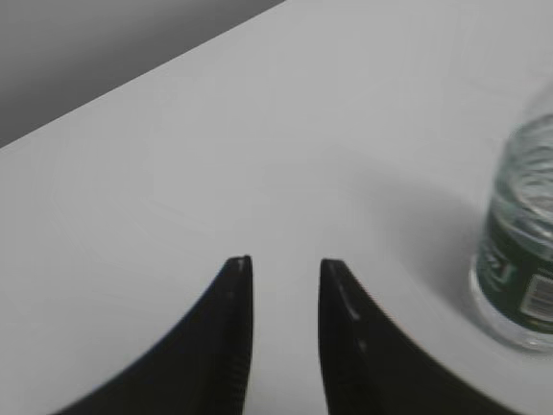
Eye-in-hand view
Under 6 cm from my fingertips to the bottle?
no
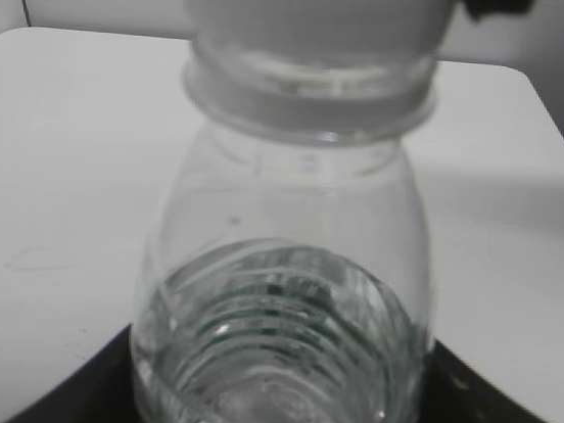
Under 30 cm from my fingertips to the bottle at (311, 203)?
yes
